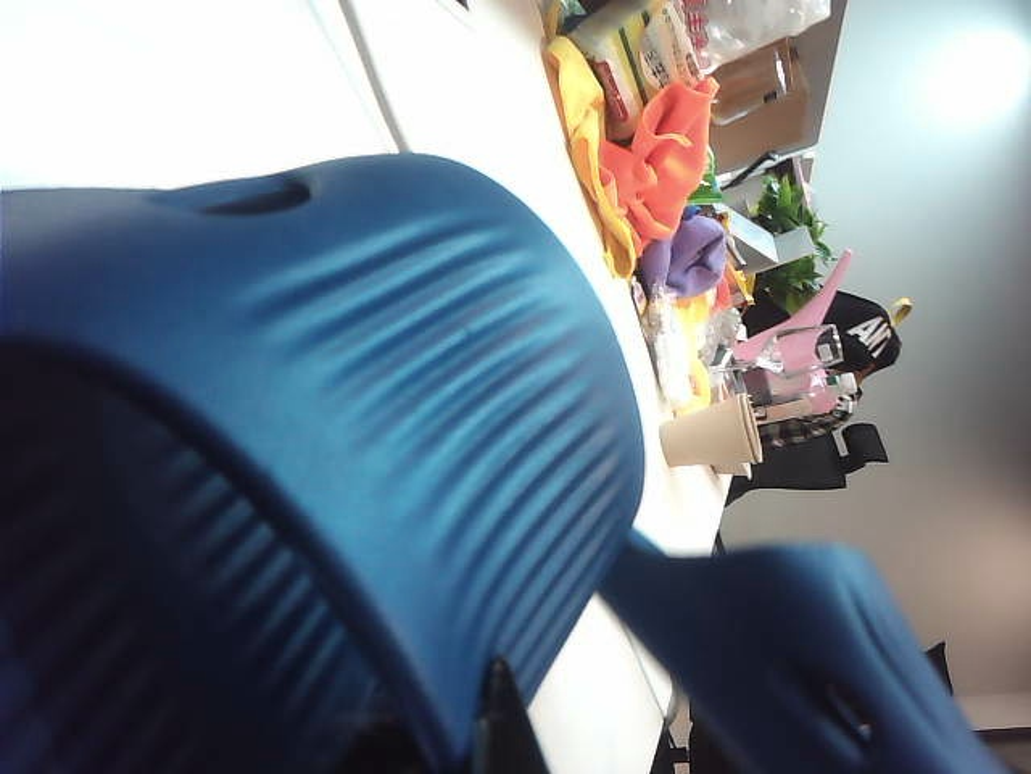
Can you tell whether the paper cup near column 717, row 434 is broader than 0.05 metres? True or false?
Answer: true
